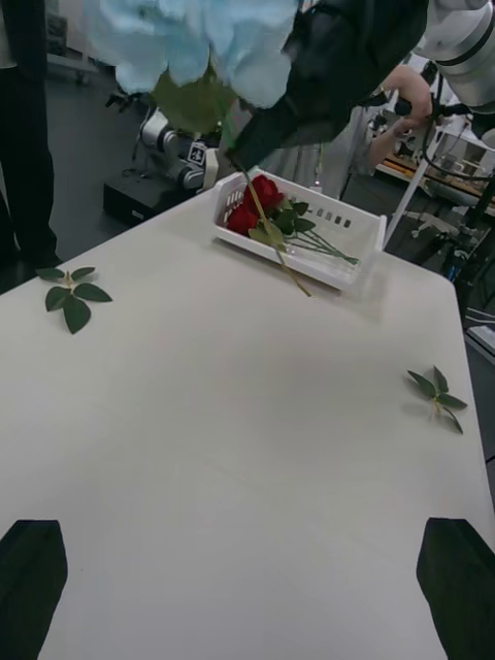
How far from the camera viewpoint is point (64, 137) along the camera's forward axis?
3385mm

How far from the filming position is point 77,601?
0.321 metres

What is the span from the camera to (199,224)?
3.079ft

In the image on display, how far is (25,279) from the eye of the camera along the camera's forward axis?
1.780 meters

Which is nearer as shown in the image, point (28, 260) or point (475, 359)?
point (28, 260)

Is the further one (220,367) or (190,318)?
(190,318)

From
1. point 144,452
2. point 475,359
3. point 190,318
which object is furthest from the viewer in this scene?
point 475,359

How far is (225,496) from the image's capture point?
426 millimetres

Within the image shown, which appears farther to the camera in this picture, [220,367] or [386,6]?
[220,367]

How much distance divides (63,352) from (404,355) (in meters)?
0.569

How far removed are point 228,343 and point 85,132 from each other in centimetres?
377.2

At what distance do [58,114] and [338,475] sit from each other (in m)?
4.422

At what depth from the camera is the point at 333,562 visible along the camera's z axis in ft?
1.317

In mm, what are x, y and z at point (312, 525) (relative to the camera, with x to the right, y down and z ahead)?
(72, 208, 427)

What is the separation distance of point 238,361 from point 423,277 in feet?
2.261

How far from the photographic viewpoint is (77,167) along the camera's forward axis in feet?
9.701

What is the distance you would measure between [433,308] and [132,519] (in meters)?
0.805

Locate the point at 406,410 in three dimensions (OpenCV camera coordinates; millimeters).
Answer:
(247, 124, 616)

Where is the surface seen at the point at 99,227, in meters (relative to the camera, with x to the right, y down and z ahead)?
(-0.853, -0.604, 2.361)

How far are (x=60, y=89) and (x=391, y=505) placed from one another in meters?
5.539

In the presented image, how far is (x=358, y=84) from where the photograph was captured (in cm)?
32.0

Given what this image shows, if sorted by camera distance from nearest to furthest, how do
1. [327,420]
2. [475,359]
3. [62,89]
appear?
1. [327,420]
2. [475,359]
3. [62,89]

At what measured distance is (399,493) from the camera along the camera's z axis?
0.491m
